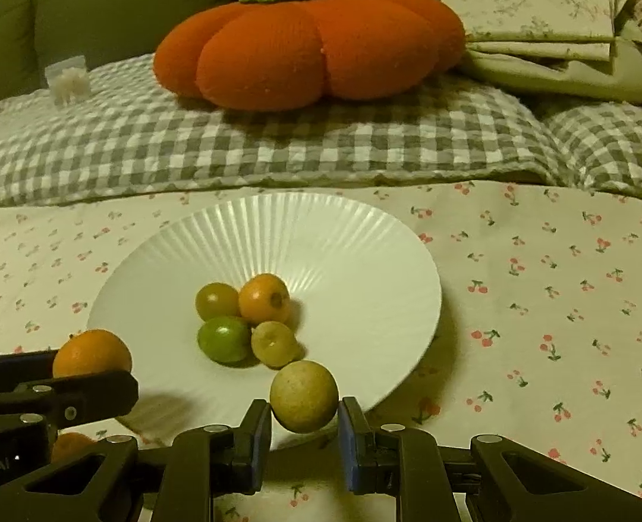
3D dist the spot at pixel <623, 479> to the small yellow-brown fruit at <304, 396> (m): 0.180
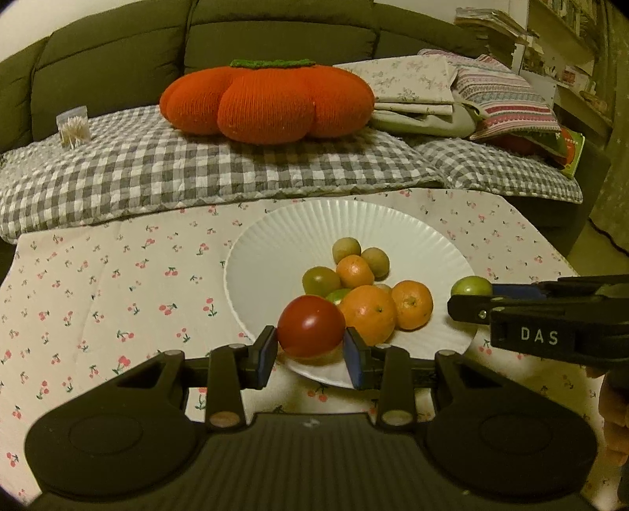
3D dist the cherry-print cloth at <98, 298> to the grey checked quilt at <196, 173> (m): 0.199
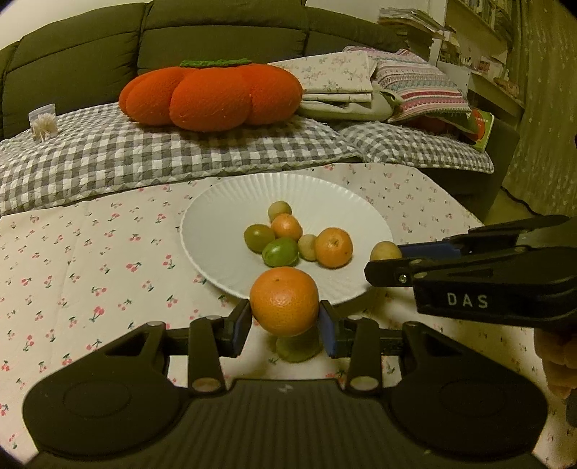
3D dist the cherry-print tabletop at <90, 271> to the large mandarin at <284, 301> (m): 0.229
